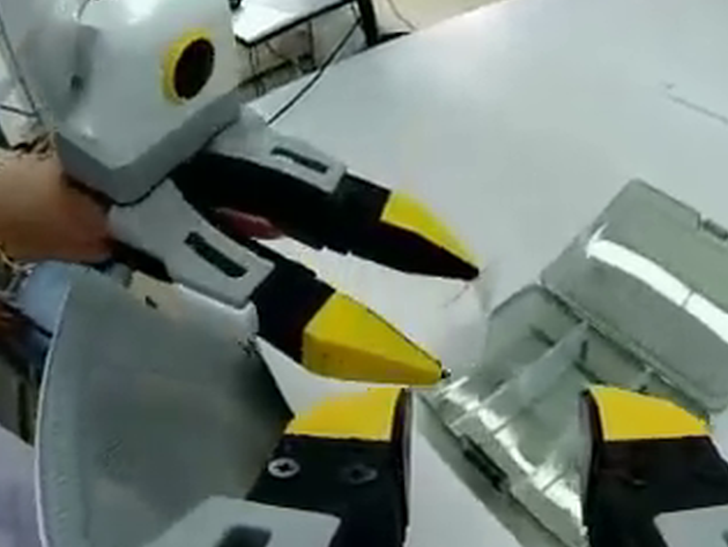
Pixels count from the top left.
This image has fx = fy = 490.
Input: Identify the one closer to the camera: the surface at (243,17) or the tray @ (516,393).
Output: The tray @ (516,393).
Input: please estimate depth for the lid @ (673,275)
Answer in mm.
Output: 290 millimetres.
Input: Work out how far the surface at (142,370) is from the camera's viewpoint. Answer in mm.
Output: 315 millimetres.
Input: Estimate depth: the surface at (63,139). Answer in mm.
Output: 151 millimetres.
Input: Judging from the image, how far is the tray @ (516,393) from the lid @ (673,275) in mm?
Output: 138 millimetres.
Input: Estimate the real-world distance between the surface at (142,370) and the surface at (310,298). Answer in mm.
Output: 215 millimetres.
Input: Depth of the surface at (615,488) from the viewer in mm?
Output: 67 millimetres.
Input: The surface at (398,425) and the surface at (310,298): which is further from the camera?
Output: The surface at (310,298).
